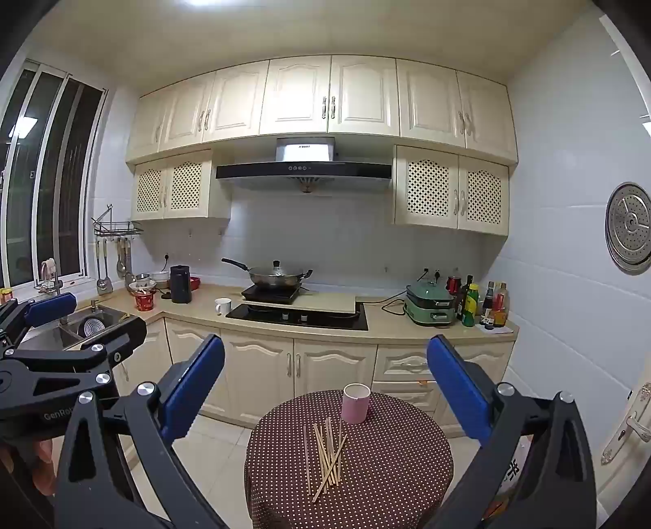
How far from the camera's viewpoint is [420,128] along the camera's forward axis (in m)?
1.092

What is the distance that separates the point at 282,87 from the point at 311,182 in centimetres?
59.5

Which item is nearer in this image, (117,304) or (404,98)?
(404,98)

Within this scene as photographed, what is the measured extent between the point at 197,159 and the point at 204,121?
0.828 ft

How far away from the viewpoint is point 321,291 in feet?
5.606

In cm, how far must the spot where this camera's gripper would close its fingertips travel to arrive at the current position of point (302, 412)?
72.7

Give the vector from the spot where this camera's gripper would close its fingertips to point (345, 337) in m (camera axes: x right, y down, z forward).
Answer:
(0.097, 0.300, 1.005)

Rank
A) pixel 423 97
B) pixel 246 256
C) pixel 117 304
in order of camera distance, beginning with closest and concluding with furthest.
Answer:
pixel 423 97 → pixel 117 304 → pixel 246 256

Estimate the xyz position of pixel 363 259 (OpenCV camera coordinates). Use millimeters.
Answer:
(256, -41, 1655)

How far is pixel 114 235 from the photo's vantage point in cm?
128.9

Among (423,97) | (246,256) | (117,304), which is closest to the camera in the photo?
(423,97)

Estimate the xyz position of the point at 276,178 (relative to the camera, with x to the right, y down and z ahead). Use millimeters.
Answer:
(-266, -480, 1319)

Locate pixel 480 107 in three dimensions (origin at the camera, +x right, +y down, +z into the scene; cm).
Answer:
(89.7, -90.7, 102.0)

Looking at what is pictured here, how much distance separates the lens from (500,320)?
1.160 meters

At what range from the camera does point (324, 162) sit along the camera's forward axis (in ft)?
3.635

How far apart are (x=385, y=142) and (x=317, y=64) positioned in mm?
608

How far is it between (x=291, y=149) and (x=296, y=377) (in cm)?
119.1

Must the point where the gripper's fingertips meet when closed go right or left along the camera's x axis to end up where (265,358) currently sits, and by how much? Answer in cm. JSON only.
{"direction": "left", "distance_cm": 30.1}

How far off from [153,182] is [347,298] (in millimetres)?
1553

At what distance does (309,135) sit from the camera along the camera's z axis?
1186 mm

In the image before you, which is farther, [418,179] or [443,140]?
[418,179]

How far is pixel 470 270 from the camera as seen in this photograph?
1558mm

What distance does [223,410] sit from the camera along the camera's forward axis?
1307 millimetres

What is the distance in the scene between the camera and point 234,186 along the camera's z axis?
1.667 meters

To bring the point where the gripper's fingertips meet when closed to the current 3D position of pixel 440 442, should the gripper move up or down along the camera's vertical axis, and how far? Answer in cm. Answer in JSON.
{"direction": "down", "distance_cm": 47.6}

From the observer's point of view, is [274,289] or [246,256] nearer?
[274,289]

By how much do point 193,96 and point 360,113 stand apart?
107.5 cm
